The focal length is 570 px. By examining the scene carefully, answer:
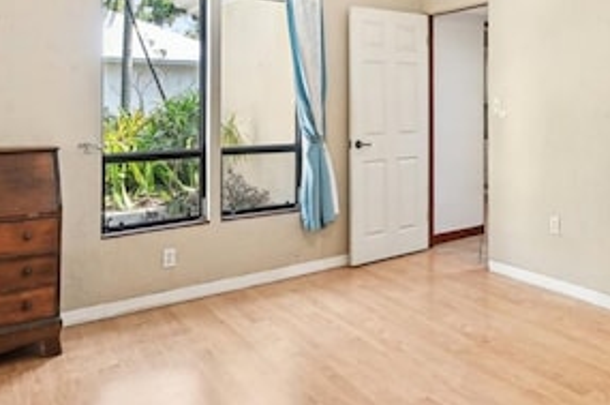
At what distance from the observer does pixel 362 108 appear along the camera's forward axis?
455 centimetres

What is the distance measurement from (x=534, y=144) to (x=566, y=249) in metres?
0.77

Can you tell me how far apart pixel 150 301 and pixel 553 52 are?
3119 millimetres

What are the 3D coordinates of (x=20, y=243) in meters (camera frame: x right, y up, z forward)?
(-1.36, -0.16, 3.36)

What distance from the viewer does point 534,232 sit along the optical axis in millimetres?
3928

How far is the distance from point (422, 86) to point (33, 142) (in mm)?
2815

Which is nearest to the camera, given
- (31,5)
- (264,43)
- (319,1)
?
(31,5)

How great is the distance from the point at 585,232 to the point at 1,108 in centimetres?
355

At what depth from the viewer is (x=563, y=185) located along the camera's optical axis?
362 centimetres

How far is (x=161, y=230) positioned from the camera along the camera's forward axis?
411cm

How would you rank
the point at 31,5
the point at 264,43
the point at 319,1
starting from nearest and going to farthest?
1. the point at 31,5
2. the point at 319,1
3. the point at 264,43

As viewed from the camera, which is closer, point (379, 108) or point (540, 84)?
point (540, 84)

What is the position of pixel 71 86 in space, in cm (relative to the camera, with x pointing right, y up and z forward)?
(-132, 72, 372)

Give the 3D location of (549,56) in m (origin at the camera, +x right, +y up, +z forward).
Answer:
(1.69, 1.00, 3.58)

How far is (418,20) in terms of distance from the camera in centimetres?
462

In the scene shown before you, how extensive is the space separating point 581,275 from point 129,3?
3688 mm

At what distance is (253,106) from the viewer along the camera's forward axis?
5224mm

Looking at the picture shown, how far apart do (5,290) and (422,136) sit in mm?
3034

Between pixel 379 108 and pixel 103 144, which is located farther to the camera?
pixel 379 108

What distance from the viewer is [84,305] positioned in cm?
394

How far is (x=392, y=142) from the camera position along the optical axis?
15.5 ft

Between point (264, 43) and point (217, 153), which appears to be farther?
point (264, 43)

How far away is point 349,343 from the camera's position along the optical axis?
3.24 meters
